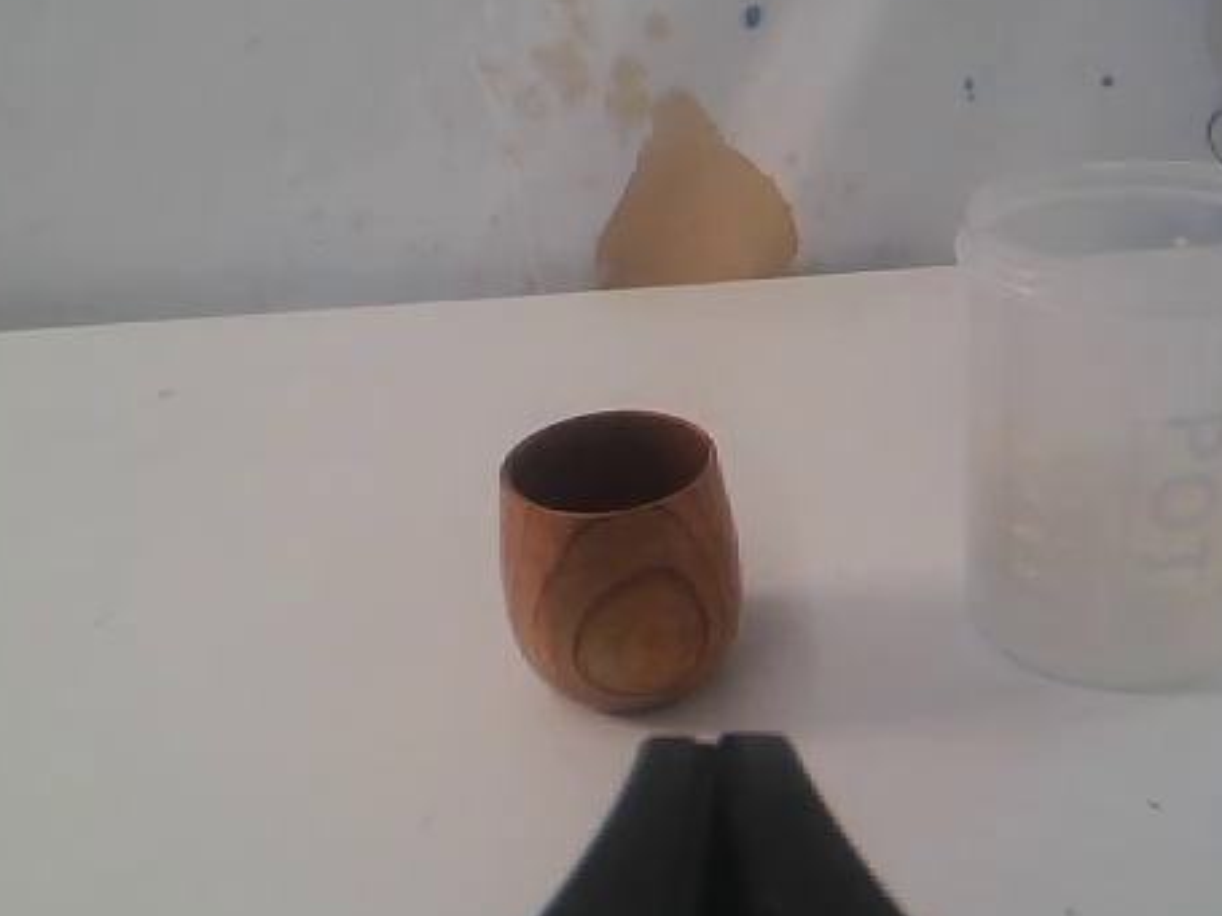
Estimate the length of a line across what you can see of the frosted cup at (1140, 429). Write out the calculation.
Actual size ≈ 16.1 cm
Opposite edges: (1140, 165), (1140, 689)
Apparent size = 689 - 165 = 524 px
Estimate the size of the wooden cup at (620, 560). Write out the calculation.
Actual size ≈ 9.2 cm
Opposite edges: (614, 411), (627, 709)
Apparent size = sqrt((627 - 614)^2 + (709 - 411)^2) = 298 px
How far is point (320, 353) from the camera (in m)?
0.666
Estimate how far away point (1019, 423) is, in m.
0.379
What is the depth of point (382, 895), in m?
0.351
